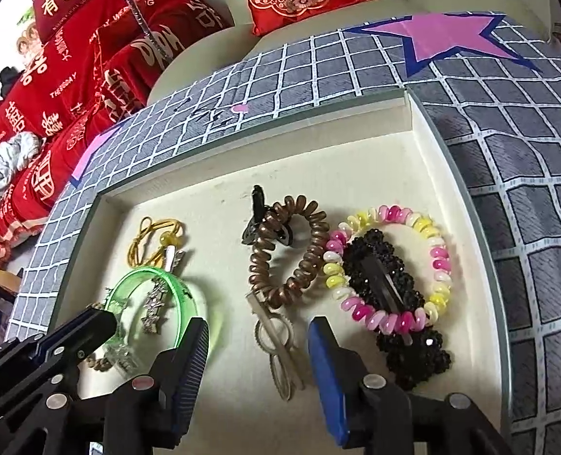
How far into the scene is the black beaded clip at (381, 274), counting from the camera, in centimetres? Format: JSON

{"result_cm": 13.2}

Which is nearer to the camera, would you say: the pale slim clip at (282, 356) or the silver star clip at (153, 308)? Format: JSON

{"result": "pale slim clip"}

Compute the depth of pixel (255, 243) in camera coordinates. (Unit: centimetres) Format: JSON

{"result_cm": 16.0}

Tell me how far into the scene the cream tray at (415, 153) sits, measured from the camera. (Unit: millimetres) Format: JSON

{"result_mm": 177}

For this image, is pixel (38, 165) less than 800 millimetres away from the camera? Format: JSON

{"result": false}

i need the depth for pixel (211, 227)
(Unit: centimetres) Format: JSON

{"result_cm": 20.7}

